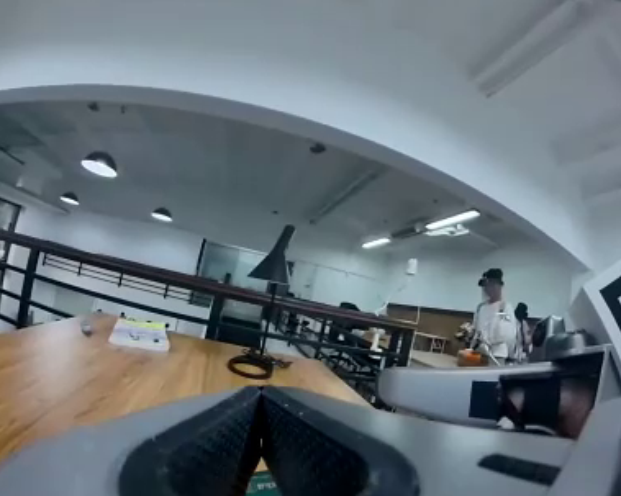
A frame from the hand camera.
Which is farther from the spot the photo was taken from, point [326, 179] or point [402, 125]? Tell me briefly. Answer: Point [326, 179] is the farther one.
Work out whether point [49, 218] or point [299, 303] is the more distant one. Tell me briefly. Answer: It's point [49, 218].
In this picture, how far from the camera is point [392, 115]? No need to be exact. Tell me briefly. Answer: About 1.8 meters from the camera.
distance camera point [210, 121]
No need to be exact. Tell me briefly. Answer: Point [210, 121] sits about 3.6 meters away.
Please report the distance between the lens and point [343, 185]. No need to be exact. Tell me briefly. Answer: 5.2 meters.
